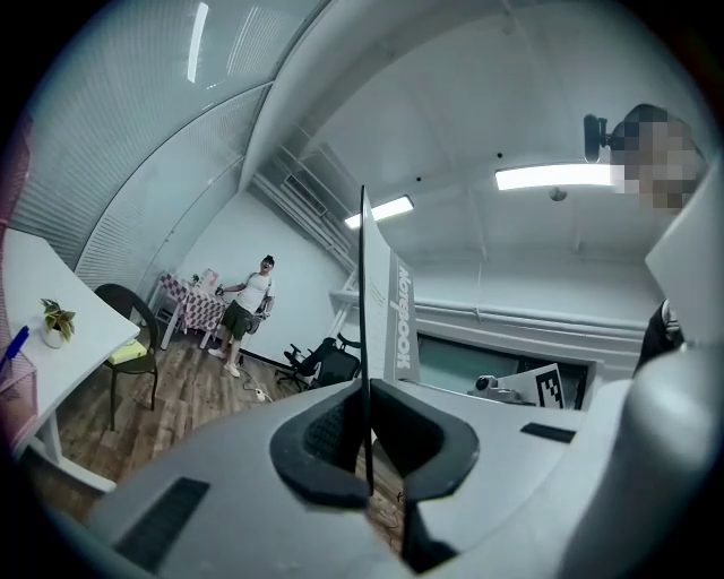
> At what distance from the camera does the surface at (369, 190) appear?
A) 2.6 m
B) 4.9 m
A) 2.6 m
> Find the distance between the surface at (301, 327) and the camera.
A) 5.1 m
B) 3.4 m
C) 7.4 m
B) 3.4 m
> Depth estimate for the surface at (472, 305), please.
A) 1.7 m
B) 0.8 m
A) 1.7 m
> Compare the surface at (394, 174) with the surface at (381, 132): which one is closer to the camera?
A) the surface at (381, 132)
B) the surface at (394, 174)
A) the surface at (381, 132)
